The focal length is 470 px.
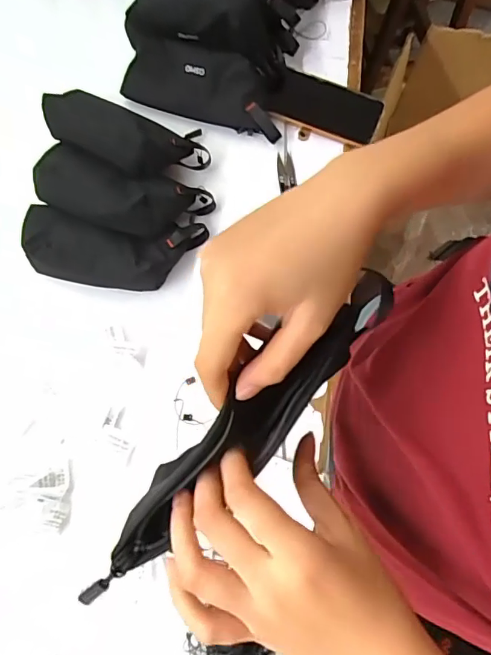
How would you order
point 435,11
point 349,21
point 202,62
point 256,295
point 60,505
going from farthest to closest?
point 435,11 > point 349,21 > point 202,62 > point 60,505 > point 256,295

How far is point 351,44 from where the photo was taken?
63.3 cm

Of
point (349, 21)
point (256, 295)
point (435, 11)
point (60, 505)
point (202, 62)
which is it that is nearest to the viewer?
point (256, 295)

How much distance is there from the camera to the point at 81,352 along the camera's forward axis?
0.551 meters

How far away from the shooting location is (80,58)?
2.379 feet

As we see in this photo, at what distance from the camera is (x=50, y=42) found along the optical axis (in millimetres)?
727

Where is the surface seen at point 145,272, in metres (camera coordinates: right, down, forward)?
(-0.113, -0.063, 0.533)

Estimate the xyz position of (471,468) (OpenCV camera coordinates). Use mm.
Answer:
(120, 74, 249)

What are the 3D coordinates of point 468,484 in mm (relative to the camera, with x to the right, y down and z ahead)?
(118, 83, 248)

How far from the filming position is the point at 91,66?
72.6 centimetres

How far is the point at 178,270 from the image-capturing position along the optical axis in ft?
1.891

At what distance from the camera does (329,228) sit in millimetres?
231

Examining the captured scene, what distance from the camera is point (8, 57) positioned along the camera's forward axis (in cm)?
74.6

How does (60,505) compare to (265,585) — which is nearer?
(265,585)

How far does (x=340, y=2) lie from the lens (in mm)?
656

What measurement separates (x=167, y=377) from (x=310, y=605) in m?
0.349

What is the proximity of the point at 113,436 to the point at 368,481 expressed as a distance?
0.297 meters

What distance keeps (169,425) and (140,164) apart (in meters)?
0.307

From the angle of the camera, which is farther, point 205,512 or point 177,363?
point 177,363

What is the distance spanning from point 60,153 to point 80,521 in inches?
16.88

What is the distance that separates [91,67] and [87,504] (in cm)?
63.4

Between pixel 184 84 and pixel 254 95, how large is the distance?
0.090 metres

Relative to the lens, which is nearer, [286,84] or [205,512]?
[205,512]
